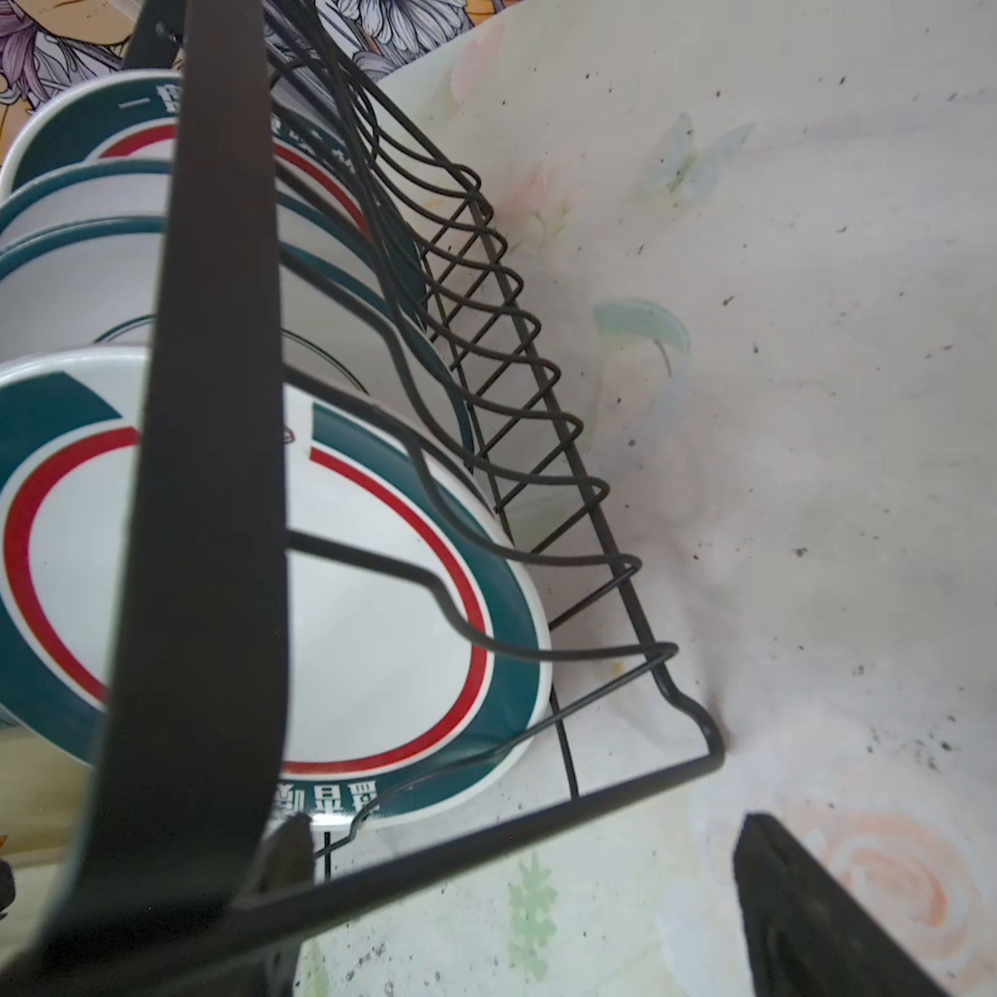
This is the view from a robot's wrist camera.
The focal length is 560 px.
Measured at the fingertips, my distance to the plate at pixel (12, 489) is 155 mm.
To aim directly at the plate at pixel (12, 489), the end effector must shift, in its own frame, up.
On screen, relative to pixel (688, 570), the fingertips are lower.
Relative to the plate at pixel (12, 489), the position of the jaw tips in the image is lower.
